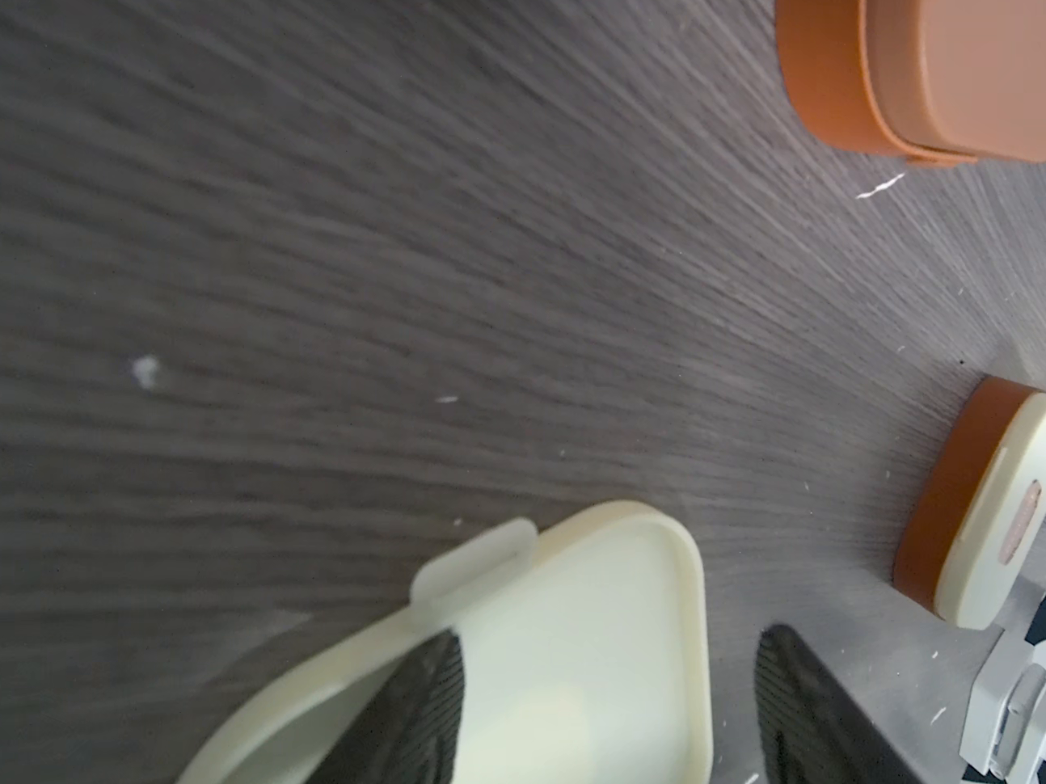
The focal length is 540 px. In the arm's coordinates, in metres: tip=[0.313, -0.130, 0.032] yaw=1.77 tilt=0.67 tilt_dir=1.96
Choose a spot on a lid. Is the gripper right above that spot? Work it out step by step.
Lid: at (575, 615)
Going straight down, the gripper lands at: (542, 599)
Error right in the image ≈ 0.008 m
Error up in the image ≈ -0.009 m
Image right, in the arm's axes = (cos(yaw), sin(yaw)) = (cos(1.77), sin(1.77)) = (-0.198, 0.980)
Image up, in the arm's axes = (-sin(yaw), cos(yaw)) = (-0.980, -0.198)
Move = error right × image right + error up × image up = 0.008 × (-0.198, 0.980) + (-0.009) × (-0.980, -0.198) = (0.007, 0.010) m
New position = tip + move = (0.313, -0.130) + (0.007, 0.010) = (0.320, -0.120) m
Length of the move = √(0.007² + 0.010²) = 0.012 m
Lined up (within 0.02 m)? 0.012 < 0.02, so yes
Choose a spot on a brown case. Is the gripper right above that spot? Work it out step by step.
Brown case: at (942, 52)
Going straight down, the gripper lands at: (542, 599)
Error right in the image ≈ 0.069 m
Error up in the image ≈ 0.093 m
Image right, in the arm's axes = (cos(yaw), sin(yaw)) = (cos(1.77), sin(1.77)) = (-0.198, 0.980)
Image up, in the arm's axes = (-sin(yaw), cos(yaw)) = (-0.980, -0.198)
Move = error right × image right + error up × image up = 0.069 × (-0.198, 0.980) + 0.093 × (-0.980, -0.198) = (-0.105, 0.049) m
New position = tip + move = (0.313, -0.130) + (-0.105, 0.049) = (0.208, -0.081) m
Length of the move = √((-0.105)² + 0.049²) = 0.116 m
Lined up (within 0.02 m)? 0.116 ≥ 0.02, so no
